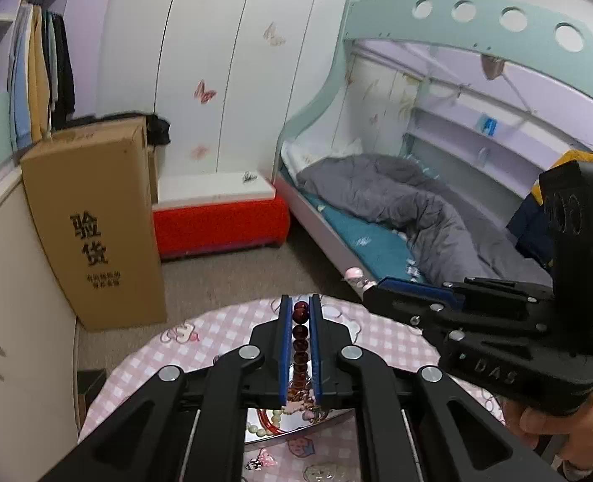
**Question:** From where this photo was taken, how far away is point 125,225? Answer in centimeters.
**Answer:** I'd estimate 72.2 centimeters.

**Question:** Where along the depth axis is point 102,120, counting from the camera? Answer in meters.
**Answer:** Looks like 0.856 meters.

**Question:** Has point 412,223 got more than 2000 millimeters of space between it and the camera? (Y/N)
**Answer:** N.

